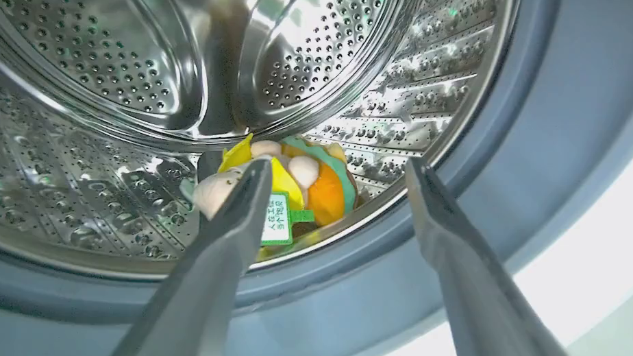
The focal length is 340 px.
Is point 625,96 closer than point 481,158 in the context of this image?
Yes

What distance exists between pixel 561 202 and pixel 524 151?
0.033m

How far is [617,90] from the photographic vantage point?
124 millimetres

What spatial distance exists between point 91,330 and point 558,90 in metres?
0.272

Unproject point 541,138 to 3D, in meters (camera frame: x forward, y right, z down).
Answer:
(0.168, 0.120, -0.020)

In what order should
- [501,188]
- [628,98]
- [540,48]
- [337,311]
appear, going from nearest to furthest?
[628,98] < [540,48] < [501,188] < [337,311]

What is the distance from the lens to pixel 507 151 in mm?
190

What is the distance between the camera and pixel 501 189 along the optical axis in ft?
0.643

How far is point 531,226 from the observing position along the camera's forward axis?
0.178 m

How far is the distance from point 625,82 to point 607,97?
0.010 m

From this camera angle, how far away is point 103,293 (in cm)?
21.1

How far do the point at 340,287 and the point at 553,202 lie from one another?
148 millimetres

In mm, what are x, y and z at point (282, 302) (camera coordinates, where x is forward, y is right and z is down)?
(248, -24, 88)

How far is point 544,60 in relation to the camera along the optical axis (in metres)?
0.154

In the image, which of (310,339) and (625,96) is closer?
(625,96)

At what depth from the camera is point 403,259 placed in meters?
0.238

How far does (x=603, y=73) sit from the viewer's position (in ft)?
0.419
